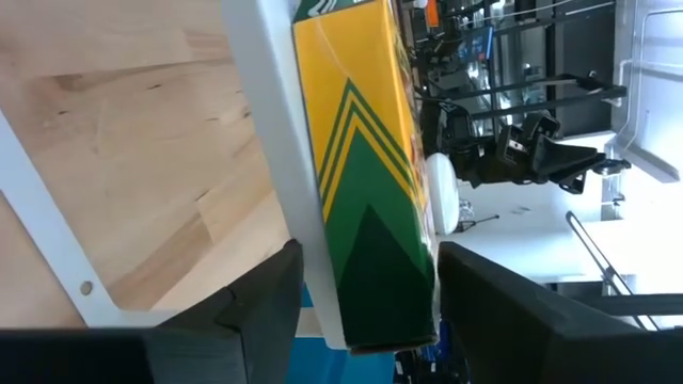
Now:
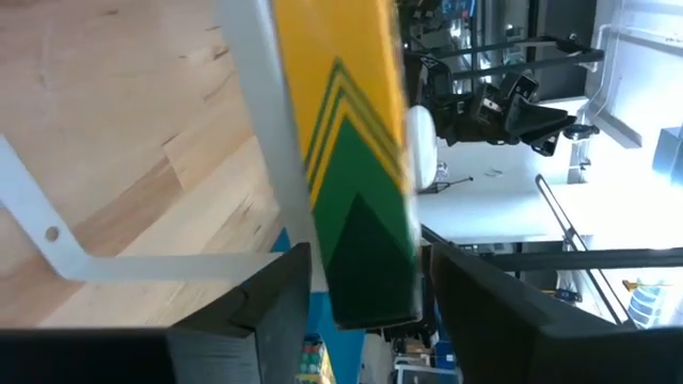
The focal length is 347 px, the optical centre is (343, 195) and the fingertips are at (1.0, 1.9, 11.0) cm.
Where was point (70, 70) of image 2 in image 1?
[119, 139]
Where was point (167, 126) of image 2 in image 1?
[199, 183]
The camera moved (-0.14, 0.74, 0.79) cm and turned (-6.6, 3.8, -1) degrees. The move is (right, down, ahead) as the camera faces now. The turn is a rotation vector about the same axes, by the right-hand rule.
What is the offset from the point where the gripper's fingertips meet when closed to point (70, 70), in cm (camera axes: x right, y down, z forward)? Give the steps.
Same point in image 1: (119, 139)
Lens distortion: small
Without the rotation = (119, 139) rotated by (6.6, -3.8, 1) degrees = (80, 89)
Shift in y = 89 - 70 = 19 px
Pixels from centre = 89 - 195 = -106 px
Depth = (focal length * move down - pixels from centre * move ahead) / shift = (347 * 0.74 - (-106) * 0.79) / 19 = (256.78 - (-83.74)) / 19 = 340.52 / 19 = 17.9 cm
Right of the camera ≈ -14.3 cm
Down from the camera ≈ -6.5 cm
From the fingertips = (right, down, depth) - fingertips = (-14.3, -6.5, 17.9) - (1.0, 1.9, 11.0) = (-15.3, -8.4, 6.9) cm
Between the fingers? no
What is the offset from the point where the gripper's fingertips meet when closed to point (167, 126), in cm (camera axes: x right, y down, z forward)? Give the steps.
Same point in image 1: (199, 183)
Lens distortion: small
Without the rotation = (199, 183) rotated by (6.6, -3.8, 1) degrees = (170, 139)
Shift in y = 139 - 126 = 13 px
Pixels from centre = 139 - 195 = -56 px
Depth = (focal length * move down - pixels from centre * move ahead) / shift = (347 * 0.74 - (-56) * 0.79) / 13 = (256.78 - (-44.24)) / 13 = 301.02 / 13 = 23.2 cm
Right of the camera ≈ -11.9 cm
Down from the camera ≈ -4.7 cm
From the fingertips = (right, down, depth) - fingertips = (-11.9, -4.7, 23.2) - (1.0, 1.9, 11.0) = (-12.9, -6.6, 12.2) cm
Between the fingers? no
